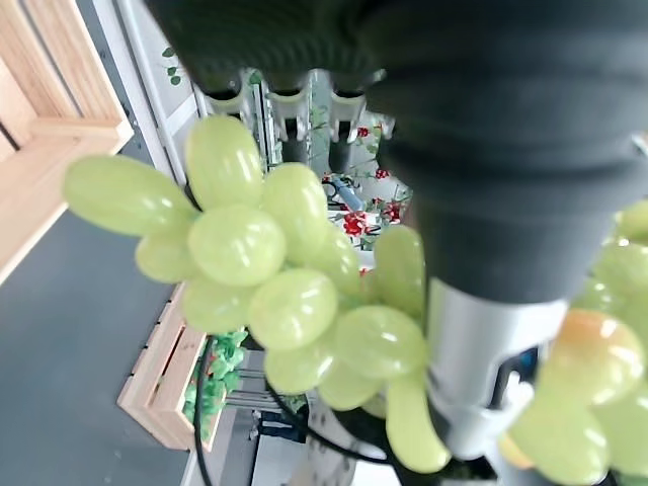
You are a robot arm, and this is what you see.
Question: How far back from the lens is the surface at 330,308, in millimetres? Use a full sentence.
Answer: The z-distance from the camera to the surface at 330,308 is 117 millimetres.

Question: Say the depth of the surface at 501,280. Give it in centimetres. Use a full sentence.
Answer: The surface at 501,280 sits 6.6 centimetres from the camera.

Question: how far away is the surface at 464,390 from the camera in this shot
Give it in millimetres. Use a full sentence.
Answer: Measured from the camera, the surface at 464,390 is 84 millimetres away.

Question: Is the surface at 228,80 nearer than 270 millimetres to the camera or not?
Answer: Yes

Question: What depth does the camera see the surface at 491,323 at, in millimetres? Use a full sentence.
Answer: In camera coordinates, the surface at 491,323 has a depth of 72 millimetres.

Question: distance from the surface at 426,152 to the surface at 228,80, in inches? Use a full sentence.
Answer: The real-world distance between the surface at 426,152 and the surface at 228,80 is approximately 3.3 inches.

